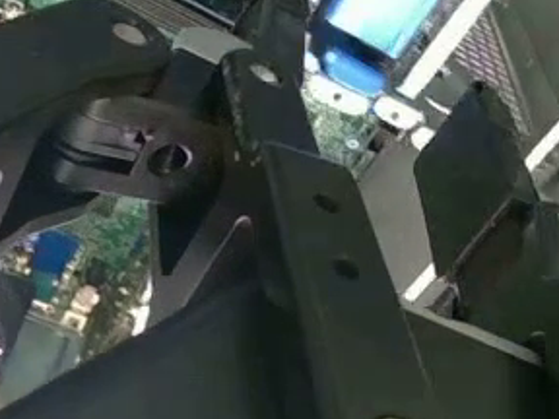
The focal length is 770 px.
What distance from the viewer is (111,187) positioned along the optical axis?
4.16 inches

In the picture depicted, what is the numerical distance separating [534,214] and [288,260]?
0.057 meters

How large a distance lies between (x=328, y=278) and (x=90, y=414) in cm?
2.6

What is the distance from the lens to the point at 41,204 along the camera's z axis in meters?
0.101

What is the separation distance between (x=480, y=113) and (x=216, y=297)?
3.20 inches

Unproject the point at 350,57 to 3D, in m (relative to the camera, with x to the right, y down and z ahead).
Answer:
(0.020, -0.042, 0.211)

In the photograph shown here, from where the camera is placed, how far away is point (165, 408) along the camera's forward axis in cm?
6.7

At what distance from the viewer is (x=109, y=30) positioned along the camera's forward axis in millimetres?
103

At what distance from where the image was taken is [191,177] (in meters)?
0.108

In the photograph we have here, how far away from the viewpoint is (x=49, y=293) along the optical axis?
446mm

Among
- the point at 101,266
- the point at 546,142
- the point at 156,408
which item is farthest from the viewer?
the point at 101,266

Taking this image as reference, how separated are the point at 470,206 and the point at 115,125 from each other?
0.065 m

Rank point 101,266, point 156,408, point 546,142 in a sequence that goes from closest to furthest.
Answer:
point 156,408 → point 546,142 → point 101,266

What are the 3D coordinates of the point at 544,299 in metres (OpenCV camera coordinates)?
(0.035, 0.012, 0.101)

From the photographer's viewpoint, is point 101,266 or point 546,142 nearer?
point 546,142

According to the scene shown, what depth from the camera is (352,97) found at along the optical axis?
0.718 feet

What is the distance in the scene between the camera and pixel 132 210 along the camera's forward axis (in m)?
0.440

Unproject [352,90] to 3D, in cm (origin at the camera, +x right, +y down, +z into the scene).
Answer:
(2.1, -3.4, 21.8)

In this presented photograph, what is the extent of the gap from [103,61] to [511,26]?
25.8cm

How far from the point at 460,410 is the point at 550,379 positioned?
15 mm

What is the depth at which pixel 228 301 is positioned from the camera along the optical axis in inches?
3.13

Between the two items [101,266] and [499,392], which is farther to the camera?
[101,266]
